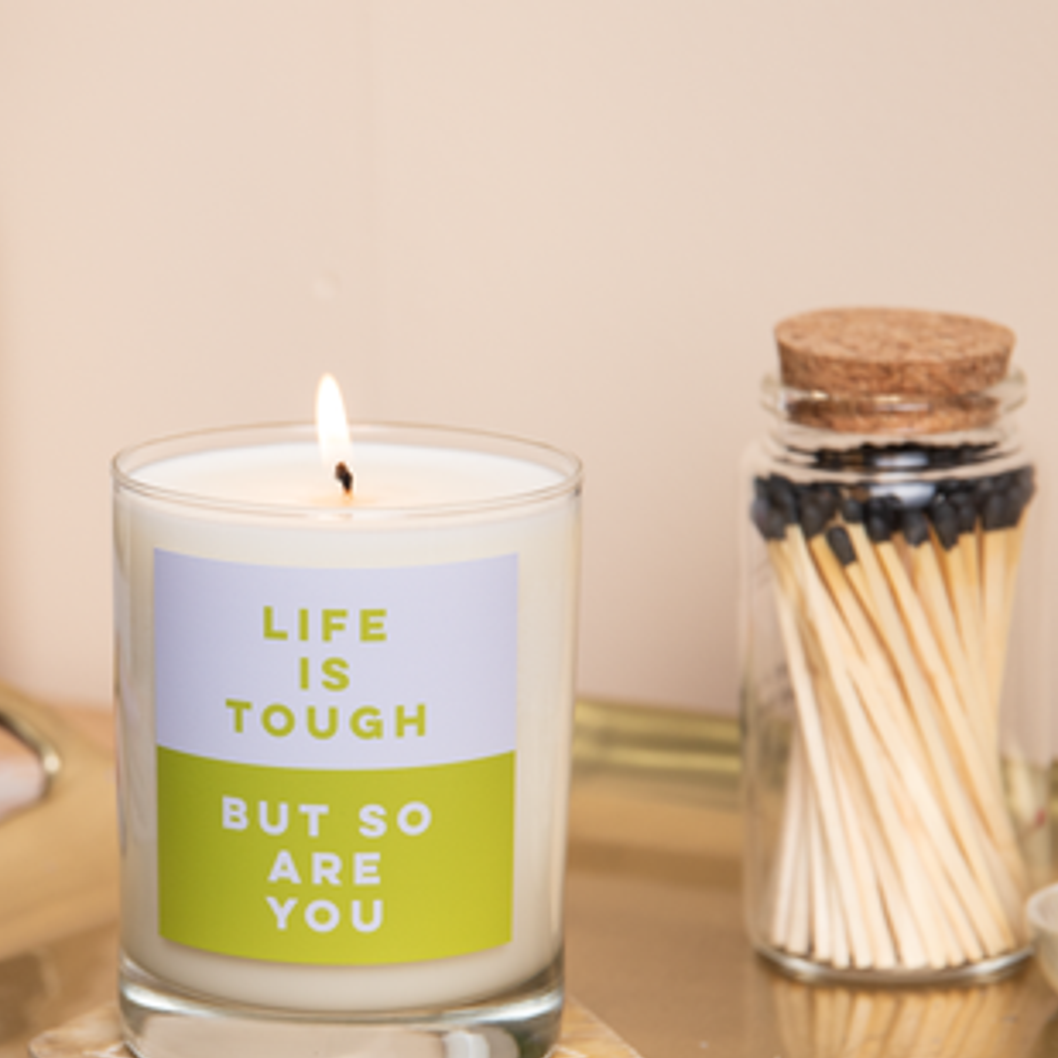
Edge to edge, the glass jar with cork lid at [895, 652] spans 5.4 centimeters.
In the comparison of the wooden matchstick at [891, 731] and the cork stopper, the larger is the wooden matchstick.
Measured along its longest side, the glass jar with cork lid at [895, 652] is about 12.3 centimeters.
